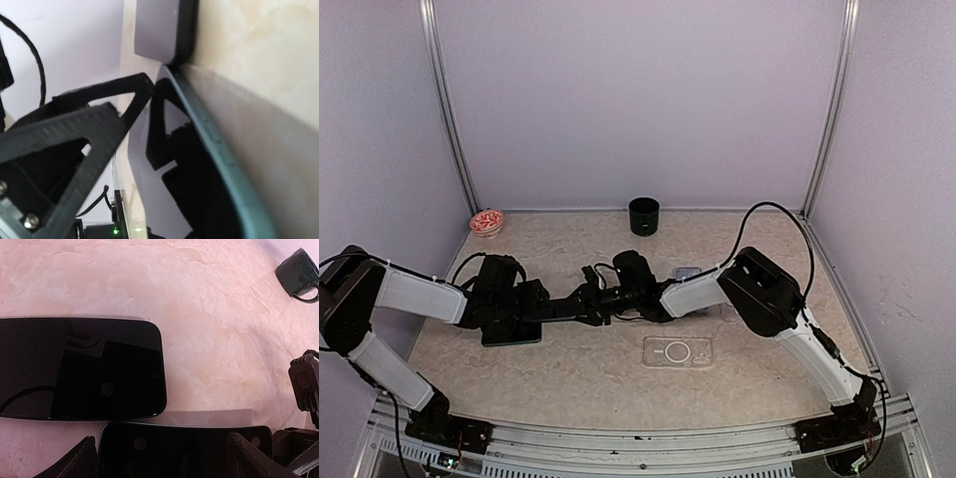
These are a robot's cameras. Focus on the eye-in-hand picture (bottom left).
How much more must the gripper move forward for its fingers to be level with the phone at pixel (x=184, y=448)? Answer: Roughly 1.0cm ahead of the tips.
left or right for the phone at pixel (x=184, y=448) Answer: Confirmed: right.
